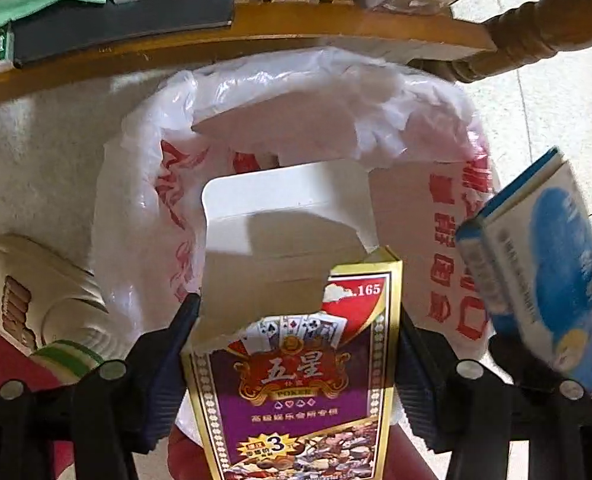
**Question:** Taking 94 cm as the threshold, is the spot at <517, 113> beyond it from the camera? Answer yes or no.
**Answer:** no

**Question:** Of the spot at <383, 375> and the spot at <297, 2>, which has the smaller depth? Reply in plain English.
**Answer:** The spot at <383, 375> is closer to the camera.

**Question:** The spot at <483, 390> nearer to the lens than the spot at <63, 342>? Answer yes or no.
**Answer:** yes

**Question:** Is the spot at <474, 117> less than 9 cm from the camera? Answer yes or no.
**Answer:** no

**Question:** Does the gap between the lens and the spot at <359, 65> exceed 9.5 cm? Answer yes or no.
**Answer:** yes

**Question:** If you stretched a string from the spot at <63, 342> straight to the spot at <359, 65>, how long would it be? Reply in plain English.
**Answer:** Approximately 30.9 cm.

